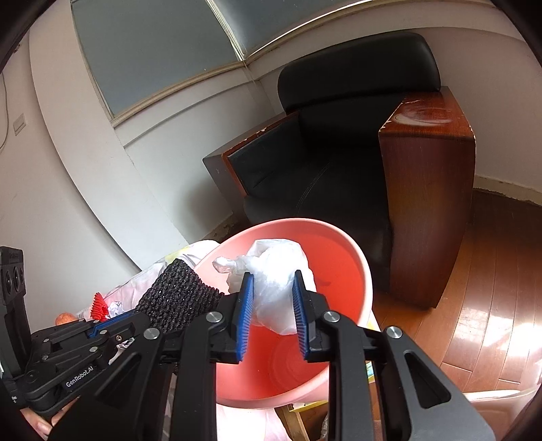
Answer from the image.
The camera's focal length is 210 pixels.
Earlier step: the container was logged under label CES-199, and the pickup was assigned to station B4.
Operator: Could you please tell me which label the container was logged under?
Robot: Label CES-199
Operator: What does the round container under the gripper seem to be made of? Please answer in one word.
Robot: Plastic
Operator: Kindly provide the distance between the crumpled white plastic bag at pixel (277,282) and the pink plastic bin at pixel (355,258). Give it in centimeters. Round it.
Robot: 10
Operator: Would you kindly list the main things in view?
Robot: A black gripper, a crumpled white item, a round reddish-pink container, a fuzzy black item and a black seat with brown armrests are in view.
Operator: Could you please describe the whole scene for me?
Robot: A black gripper is holding a crumpled white item over a round, reddish-pink container. Behind it is a black padded seat with glossy brown armrests, standing on a brown wood-look floor. Pale walls and a large grey panel fill the background.
